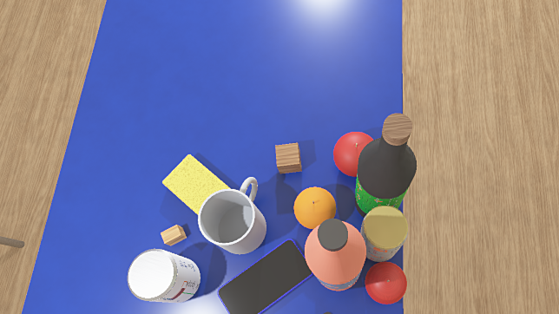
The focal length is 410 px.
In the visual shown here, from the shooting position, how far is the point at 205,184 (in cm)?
73.3

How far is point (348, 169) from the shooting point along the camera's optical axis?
0.678 metres

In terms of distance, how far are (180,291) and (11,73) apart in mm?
1838

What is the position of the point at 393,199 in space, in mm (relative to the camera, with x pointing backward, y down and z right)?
(-554, 58, 156)

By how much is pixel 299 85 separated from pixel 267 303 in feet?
1.330

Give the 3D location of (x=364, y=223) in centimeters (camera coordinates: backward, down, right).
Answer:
(-55.8, 9.1, 11.8)

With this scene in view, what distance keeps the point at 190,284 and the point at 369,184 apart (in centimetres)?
33.2

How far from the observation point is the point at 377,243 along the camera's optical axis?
54.5cm

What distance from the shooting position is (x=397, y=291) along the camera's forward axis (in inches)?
23.41

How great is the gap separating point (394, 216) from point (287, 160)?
0.737 feet

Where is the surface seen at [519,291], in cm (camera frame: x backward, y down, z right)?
(-134.9, 46.4, 82.6)

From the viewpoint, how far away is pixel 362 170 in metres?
0.525

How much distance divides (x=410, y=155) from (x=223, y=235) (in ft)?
1.193

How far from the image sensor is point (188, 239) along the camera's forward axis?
2.390 feet

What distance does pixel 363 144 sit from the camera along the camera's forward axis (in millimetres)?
670

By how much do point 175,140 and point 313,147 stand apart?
263 millimetres

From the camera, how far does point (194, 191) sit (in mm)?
731

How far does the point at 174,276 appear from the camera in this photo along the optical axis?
60.0cm
